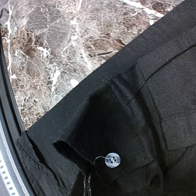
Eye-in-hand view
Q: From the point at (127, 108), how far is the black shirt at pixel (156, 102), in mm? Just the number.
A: 25
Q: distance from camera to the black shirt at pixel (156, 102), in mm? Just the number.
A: 106
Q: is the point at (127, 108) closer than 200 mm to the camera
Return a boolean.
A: true
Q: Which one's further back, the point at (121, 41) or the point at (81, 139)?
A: point at (121, 41)
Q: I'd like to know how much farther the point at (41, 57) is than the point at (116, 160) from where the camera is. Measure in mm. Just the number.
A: 60
